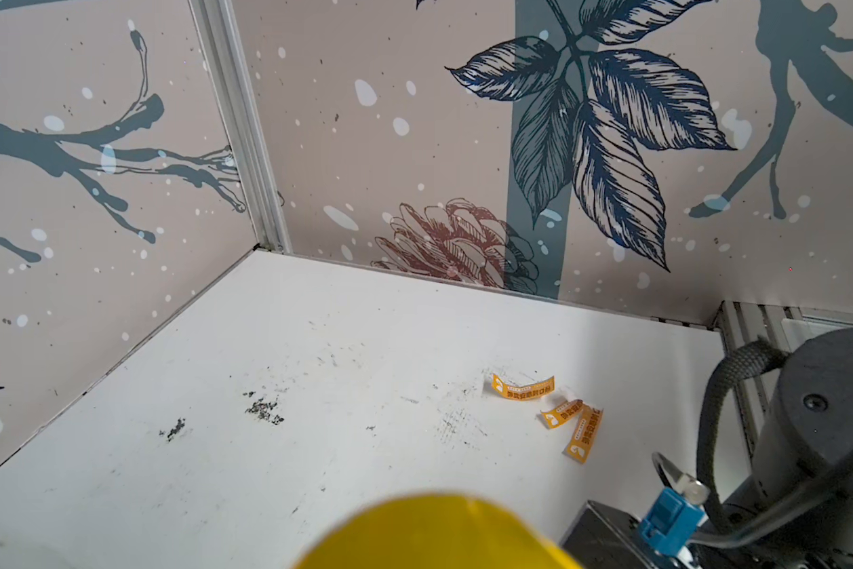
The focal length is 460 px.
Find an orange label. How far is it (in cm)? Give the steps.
Location: (517, 393)
Edge pixels: (493, 387), (554, 389)
Apparent size = sqrt((554 - 493)^2 + (389 - 387)^2) = 61 px
Physical size ≈ 6.7 cm
Distance from the camera = focal length * physical size / apparent size = 460 * 6.7 / 61 = 50.5 cm
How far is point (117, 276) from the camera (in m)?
0.590
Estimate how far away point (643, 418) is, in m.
0.482
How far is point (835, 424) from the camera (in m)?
0.150
